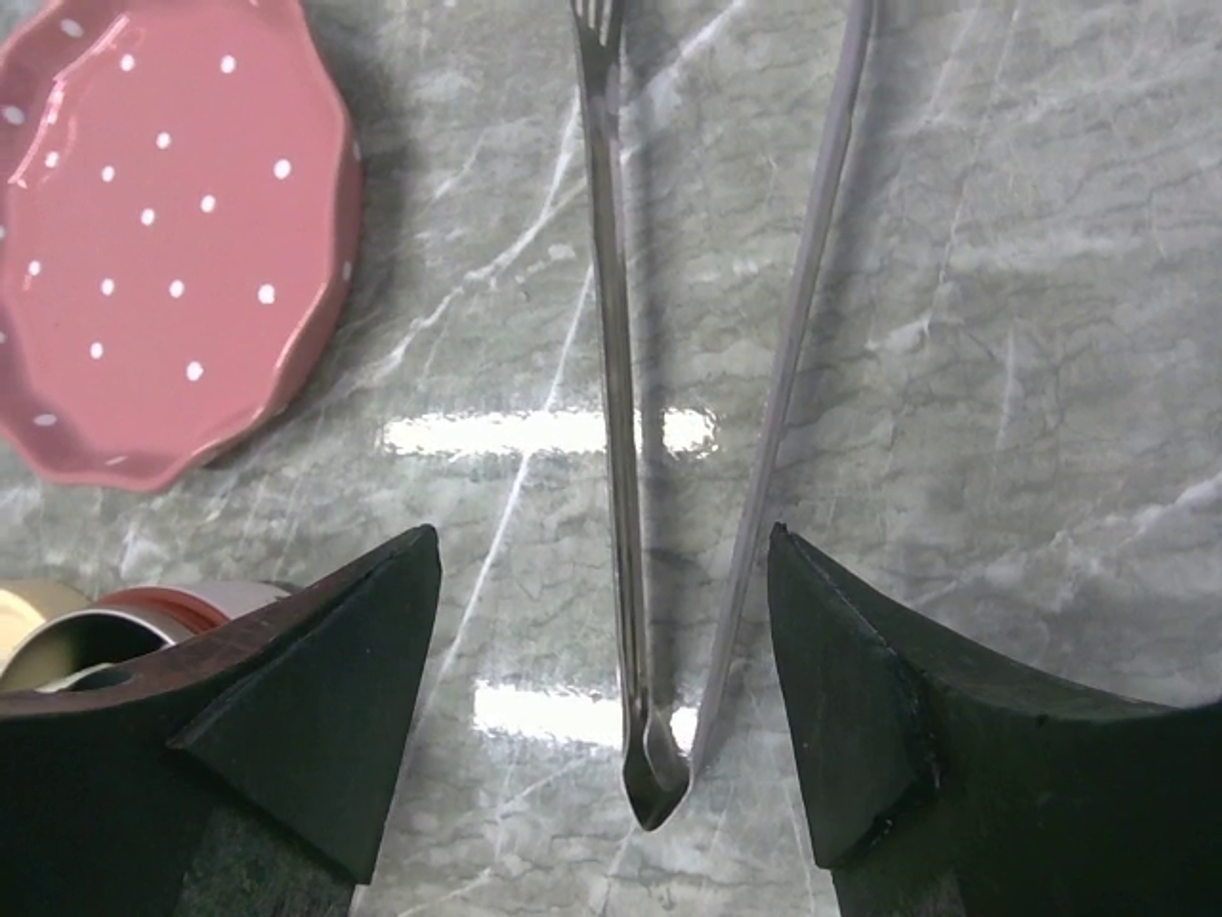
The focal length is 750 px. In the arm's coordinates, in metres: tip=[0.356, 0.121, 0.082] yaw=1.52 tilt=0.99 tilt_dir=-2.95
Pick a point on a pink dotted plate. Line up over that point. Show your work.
Pink dotted plate: at (180, 157)
Where the gripper would land: (695, 535)
Gap right in the picture ~ -0.191 m
Gap up in the picture ~ 0.136 m
Picture right, in the arm's axes = (cos(yaw), sin(yaw)) = (cos(1.52), sin(1.52)) = (0.051, 0.999)
Picture up, in the arm's axes = (-sin(yaw), cos(yaw)) = (-0.999, 0.051)
Move = gap right * picture right + gap up * picture up = -0.191 * (0.051, 0.999) + 0.136 * (-0.999, 0.051) = (-0.146, -0.184) m
Goal = tip + move = (0.356, 0.121) + (-0.146, -0.184) = (0.210, -0.063) m
Distance to move = sqrt((-0.146)**2 + (-0.184)**2) = 0.235 m
Lined up to begin with (within 0.02 m)? 0.235 >= 0.02, so no
